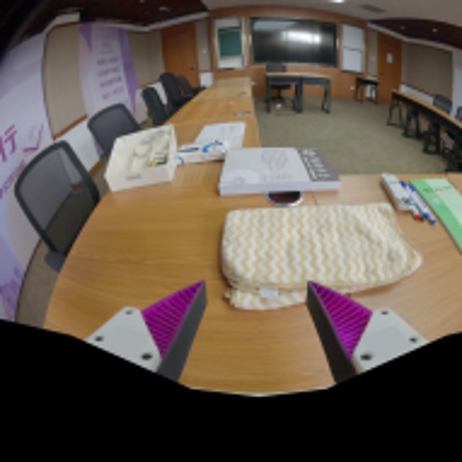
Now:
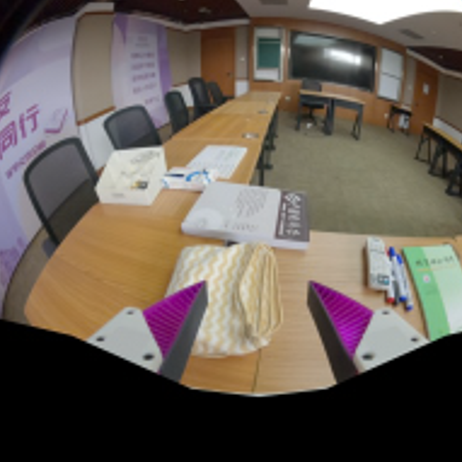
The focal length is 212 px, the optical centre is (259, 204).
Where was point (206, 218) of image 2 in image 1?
[242, 176]
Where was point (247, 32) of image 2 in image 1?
[207, 25]
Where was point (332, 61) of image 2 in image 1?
[293, 42]
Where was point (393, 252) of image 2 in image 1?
[404, 183]
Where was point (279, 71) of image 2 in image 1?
[242, 58]
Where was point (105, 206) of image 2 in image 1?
[117, 194]
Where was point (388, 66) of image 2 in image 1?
[349, 41]
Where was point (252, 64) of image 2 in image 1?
[215, 55]
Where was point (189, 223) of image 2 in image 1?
[227, 183]
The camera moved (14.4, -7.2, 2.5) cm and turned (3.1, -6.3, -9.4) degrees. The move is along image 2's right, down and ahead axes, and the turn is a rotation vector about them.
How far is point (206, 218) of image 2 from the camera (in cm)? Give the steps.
Same point in image 1: (242, 176)
Lens distortion: small
Without the rotation = (242, 176) rotated by (-3.1, 6.3, 9.4) degrees = (269, 187)
Disparity in x = 269 - 206 = 63 px
Pixels from centre = 269 - 259 = 10 px
Depth = (focal length * move right - pixels from centre * move ahead) / disparity = (212 * 14.4 - 10 * 2.5) / 63 = (3052.8 - 25) / 63 = 3027.8 / 63 = 48.1 cm
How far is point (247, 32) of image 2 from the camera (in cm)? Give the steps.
Same point in image 1: (207, 25)
Lens distortion: too large to triangulate
Estimated depth ~ 401.6 cm
